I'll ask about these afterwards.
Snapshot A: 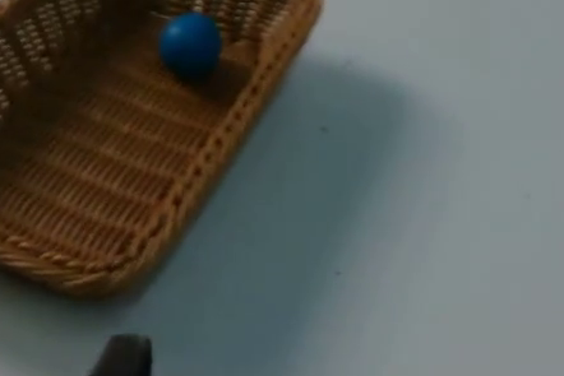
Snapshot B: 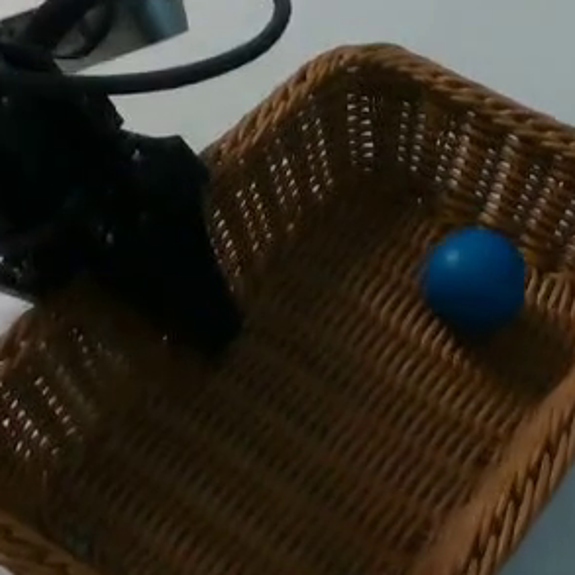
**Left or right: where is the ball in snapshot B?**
Right.

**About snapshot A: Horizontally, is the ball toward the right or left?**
Left.

